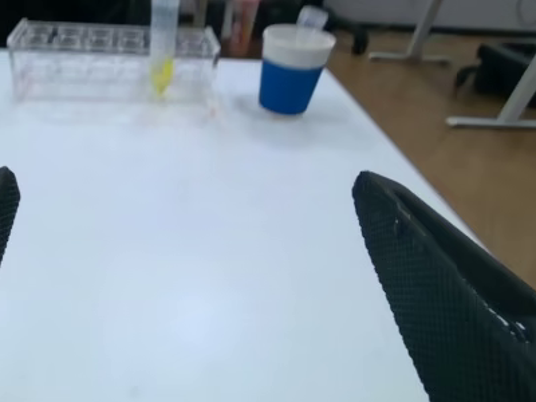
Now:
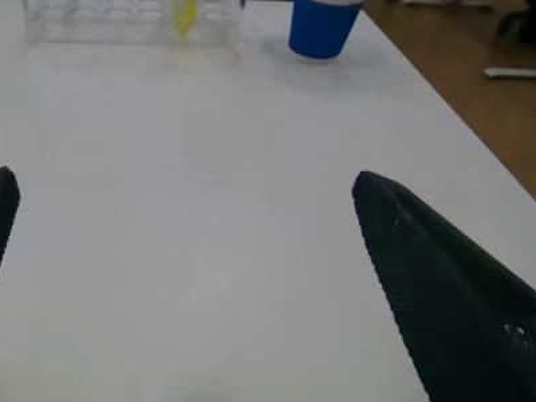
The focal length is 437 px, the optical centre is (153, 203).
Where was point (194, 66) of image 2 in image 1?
[171, 121]
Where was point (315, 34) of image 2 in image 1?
[282, 93]
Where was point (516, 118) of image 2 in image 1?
[478, 164]
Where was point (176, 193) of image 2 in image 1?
[154, 242]
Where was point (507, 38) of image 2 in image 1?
[463, 90]
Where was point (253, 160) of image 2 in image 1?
[227, 210]
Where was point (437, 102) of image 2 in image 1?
[394, 154]
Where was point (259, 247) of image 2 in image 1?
[232, 292]
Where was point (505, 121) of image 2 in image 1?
[468, 166]
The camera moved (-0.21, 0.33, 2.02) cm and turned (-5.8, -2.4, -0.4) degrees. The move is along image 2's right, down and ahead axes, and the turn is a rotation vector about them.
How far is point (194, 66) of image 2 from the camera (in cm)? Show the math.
Same point in image 1: (171, 121)
Lens distortion: small
With the camera's turn undone = (171, 121) rotated by (5.8, 2.4, 0.4) degrees = (191, 74)
Parallax in y = 74 - 66 = 8 px, too small to triangulate
Depth by eye: about 46.9 cm
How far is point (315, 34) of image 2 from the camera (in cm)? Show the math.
Same point in image 1: (282, 93)
Lens distortion: small
With the camera's turn undone = (282, 93) rotated by (5.8, 2.4, 0.4) degrees = (308, 44)
Parallax in y = 44 - 34 = 10 px
Pixels from centre = 44 - 203 = -159 px
Depth = (focal length * move down - pixels from centre * move ahead) / parallax = (437 * 0.33 - (-159) * 2.02) / 10 = (144.21 - (-321.18)) / 10 = 465.39 / 10 = 46.5 cm
